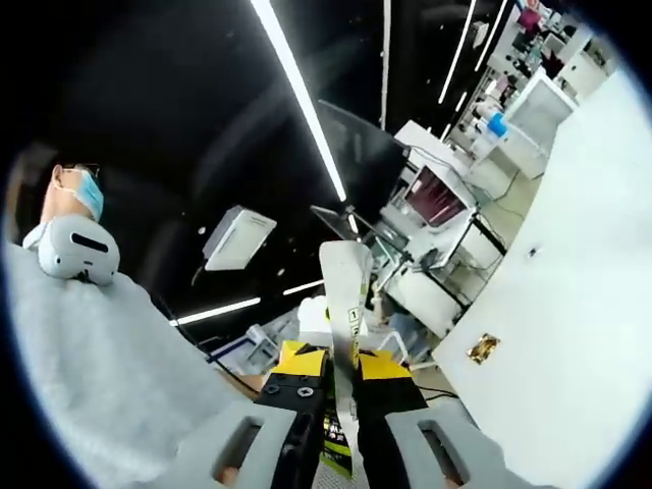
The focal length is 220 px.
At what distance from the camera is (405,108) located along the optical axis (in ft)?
12.164

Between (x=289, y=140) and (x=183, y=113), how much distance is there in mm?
1444

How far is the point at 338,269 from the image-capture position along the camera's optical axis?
89mm

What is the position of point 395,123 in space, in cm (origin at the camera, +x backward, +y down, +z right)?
(-399.2, -290.3, 122.9)

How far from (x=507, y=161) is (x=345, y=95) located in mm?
2869

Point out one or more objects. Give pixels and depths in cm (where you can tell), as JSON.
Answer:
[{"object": "white wall", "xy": [571, 306]}, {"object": "brass fitting", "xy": [483, 348], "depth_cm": 32.6}]

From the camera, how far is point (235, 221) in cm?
243.3

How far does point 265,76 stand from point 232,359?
5.321 metres

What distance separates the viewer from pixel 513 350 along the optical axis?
0.242m

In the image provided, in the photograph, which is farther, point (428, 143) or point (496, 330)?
point (428, 143)

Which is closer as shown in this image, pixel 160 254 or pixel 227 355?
pixel 160 254

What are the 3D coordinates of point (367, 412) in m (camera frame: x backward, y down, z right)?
(-0.061, 0.055, 0.010)

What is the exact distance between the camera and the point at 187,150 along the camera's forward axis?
152.2 cm

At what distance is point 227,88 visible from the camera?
1.317 meters

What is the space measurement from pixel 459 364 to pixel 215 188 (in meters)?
2.670

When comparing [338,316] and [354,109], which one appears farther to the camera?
[354,109]

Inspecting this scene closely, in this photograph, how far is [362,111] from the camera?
9.802 ft

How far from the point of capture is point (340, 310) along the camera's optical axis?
9.0 centimetres
